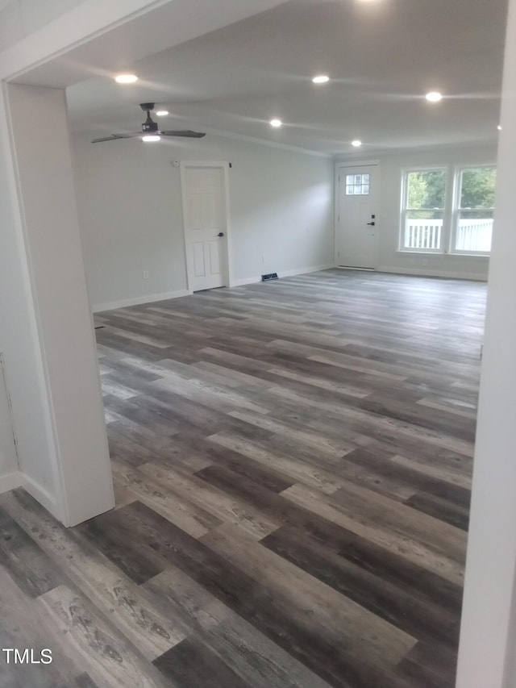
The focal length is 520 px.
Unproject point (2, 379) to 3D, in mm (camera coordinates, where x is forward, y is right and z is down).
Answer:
(2828, -1383, 192)

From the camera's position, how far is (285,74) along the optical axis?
411 cm

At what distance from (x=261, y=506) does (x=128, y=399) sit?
1.85 meters

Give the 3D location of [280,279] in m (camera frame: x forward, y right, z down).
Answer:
(9.86, 0.43, -1.22)

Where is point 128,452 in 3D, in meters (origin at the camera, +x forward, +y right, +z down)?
(3.32, -0.82, 0.68)

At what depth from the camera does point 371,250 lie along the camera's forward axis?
34.7 ft

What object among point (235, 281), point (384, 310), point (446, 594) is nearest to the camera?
point (446, 594)

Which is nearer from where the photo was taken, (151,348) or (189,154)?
(151,348)

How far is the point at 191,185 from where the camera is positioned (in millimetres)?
8367

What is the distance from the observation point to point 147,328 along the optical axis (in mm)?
6395

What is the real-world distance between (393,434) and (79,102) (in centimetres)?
425

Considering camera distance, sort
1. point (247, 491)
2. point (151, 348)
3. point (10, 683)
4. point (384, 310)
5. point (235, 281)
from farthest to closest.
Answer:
1. point (235, 281)
2. point (384, 310)
3. point (151, 348)
4. point (247, 491)
5. point (10, 683)

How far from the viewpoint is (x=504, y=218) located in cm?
90

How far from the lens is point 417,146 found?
30.1ft

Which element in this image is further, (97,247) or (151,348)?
(97,247)

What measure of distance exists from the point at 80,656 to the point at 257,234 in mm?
8238

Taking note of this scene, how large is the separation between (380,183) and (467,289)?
3.02 metres

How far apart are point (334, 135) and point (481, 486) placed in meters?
7.72

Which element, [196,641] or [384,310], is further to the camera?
[384,310]

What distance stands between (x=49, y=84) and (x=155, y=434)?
220cm

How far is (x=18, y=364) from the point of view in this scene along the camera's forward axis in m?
2.65

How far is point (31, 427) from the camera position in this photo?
270 centimetres

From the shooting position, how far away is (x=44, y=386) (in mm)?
2402
